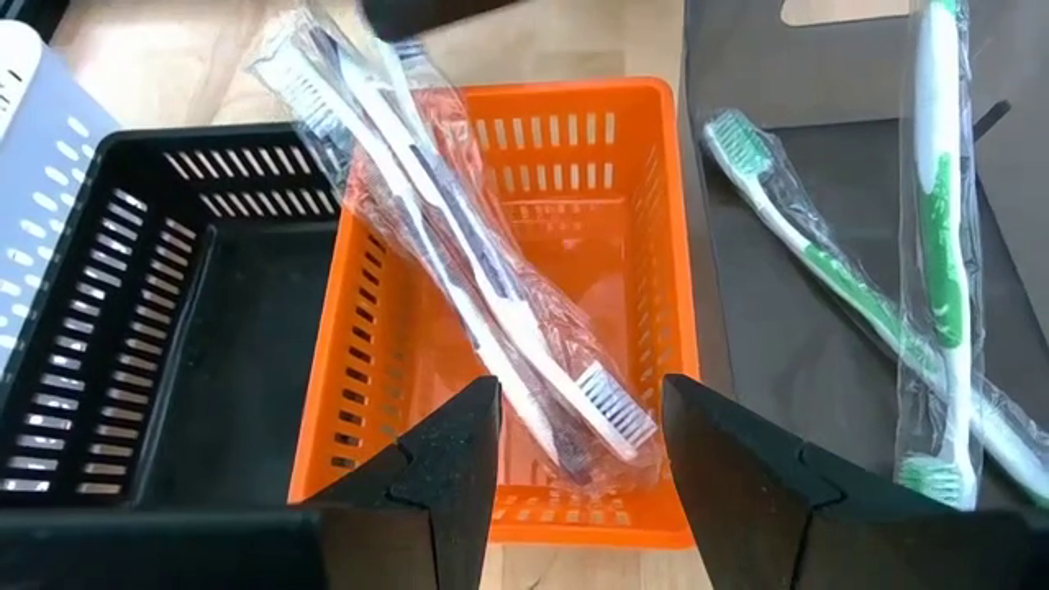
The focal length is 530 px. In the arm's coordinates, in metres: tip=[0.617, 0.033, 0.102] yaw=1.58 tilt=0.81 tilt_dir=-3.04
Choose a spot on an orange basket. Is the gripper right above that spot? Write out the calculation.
Orange basket: at (646, 246)
Going straight down, the gripper lands at: (583, 453)
Error right in the picture ≈ 0.027 m
Error up in the picture ≈ 0.073 m
Picture right, in the arm's axes = (cos(yaw), sin(yaw)) = (cos(1.58), sin(1.58)) = (-0.009, 1.000)
Picture up, in the arm's axes = (-sin(yaw), cos(yaw)) = (-1.000, -0.009)
Move = error right × picture right + error up × picture up = 0.027 × (-0.009, 1.000) + 0.073 × (-1.000, -0.009) = (-0.073, 0.026) m
Target = tip + move = (0.617, 0.033) + (-0.073, 0.026) = (0.544, 0.059) m
Length of the move = √((-0.073)² + 0.026²) = 0.077 m
Lined up (within 0.02 m)? 0.077 ≥ 0.02, so no
